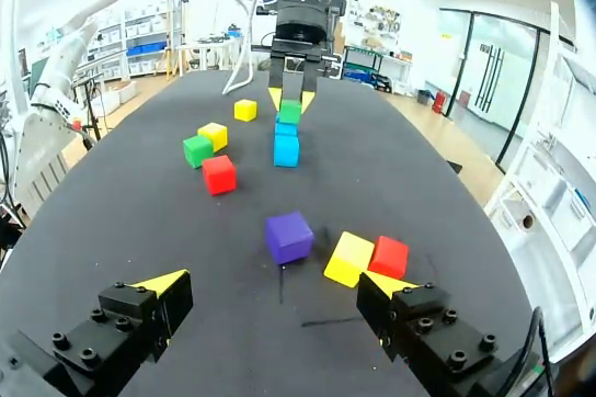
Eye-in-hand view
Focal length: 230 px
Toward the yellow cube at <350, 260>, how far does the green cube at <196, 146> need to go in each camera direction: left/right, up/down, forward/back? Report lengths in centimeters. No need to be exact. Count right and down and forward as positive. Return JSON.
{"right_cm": 16, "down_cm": 11, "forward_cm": -10}
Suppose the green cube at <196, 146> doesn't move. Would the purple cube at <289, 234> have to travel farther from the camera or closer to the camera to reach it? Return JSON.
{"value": "farther"}
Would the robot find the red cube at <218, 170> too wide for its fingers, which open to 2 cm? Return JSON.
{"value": true}
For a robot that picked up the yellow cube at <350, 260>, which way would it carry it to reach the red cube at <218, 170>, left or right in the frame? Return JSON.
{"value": "left"}
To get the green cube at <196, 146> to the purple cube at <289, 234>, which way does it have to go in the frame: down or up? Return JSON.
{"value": "down"}
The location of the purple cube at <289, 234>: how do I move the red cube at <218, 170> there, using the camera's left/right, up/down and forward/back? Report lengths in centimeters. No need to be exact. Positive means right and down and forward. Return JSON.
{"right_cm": 7, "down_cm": 6, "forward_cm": -5}
